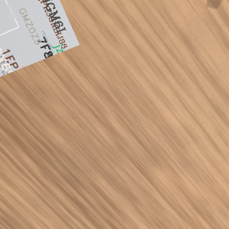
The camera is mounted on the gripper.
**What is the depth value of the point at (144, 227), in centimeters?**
The depth is 22 centimeters.

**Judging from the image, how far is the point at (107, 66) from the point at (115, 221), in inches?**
Estimated: 4 inches.

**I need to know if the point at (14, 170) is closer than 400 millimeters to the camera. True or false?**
True.

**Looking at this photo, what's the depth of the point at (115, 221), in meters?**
0.22 meters, roughly.

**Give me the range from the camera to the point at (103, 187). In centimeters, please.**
Approximately 21 centimeters.

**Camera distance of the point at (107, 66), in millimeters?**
Estimated at 182 millimeters.

